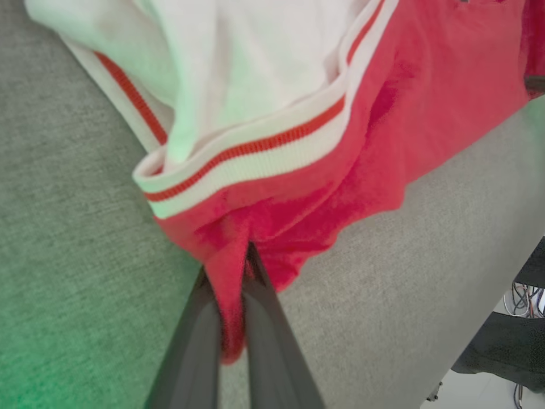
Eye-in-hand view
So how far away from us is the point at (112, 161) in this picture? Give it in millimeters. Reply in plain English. Measured from the camera, the point at (112, 161) is 95 mm away.
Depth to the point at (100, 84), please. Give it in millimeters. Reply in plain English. Looking through the camera, the point at (100, 84) is about 93 mm away.
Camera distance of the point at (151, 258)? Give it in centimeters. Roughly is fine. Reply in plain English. The depth of the point at (151, 258) is 10 cm.
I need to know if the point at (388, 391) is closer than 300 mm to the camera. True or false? True.
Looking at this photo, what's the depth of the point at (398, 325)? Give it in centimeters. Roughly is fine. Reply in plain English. From where the picture was taken, the point at (398, 325) is about 18 cm away.
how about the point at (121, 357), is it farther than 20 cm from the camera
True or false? False.
